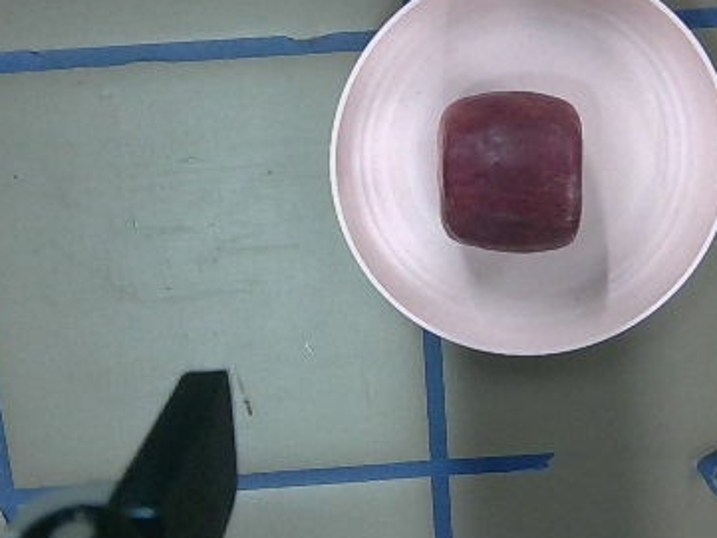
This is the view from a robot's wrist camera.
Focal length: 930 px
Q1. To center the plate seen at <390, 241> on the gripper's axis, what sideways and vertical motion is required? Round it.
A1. left: 5 cm / down: 6 cm

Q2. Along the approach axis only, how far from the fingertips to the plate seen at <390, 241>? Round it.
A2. about 31 cm

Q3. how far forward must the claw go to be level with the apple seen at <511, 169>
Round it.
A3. about 24 cm

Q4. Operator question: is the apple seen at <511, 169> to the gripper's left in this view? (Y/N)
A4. N

